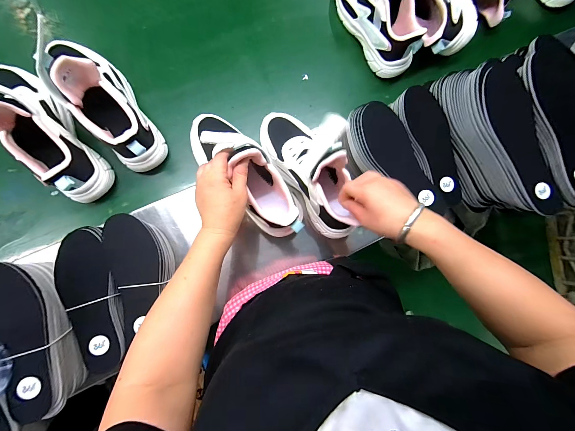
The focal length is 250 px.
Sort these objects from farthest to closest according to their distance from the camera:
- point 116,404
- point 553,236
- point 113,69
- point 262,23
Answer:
1. point 553,236
2. point 262,23
3. point 113,69
4. point 116,404

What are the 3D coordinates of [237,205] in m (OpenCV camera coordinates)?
(-0.063, -0.012, 0.320)

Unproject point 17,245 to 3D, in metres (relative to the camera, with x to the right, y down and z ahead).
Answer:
(-0.459, 0.051, 0.432)

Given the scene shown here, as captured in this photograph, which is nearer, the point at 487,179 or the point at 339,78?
the point at 487,179

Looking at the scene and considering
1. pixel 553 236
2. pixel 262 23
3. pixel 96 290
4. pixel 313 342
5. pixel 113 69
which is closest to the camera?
pixel 313 342

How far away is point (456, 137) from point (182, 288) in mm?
525

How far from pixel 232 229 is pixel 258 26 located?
0.440m

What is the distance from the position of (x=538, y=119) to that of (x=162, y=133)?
2.138 feet

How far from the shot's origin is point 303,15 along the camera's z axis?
525 millimetres

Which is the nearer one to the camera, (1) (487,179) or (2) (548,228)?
(1) (487,179)

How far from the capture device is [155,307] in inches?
11.09

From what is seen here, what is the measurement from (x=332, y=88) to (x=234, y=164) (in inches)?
12.66

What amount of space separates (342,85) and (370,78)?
0.065 metres

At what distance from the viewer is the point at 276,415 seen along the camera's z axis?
0.156 meters

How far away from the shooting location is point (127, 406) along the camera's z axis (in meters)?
0.225

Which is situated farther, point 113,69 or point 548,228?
point 548,228

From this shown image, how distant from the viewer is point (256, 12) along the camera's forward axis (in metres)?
0.513

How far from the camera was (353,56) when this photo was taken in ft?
1.760

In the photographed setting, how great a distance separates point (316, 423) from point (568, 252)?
1.718 metres

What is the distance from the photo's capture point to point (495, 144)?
0.415 meters

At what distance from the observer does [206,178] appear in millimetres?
322

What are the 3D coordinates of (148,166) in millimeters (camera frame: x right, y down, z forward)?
(-245, -87, 448)

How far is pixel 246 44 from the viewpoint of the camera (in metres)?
0.499
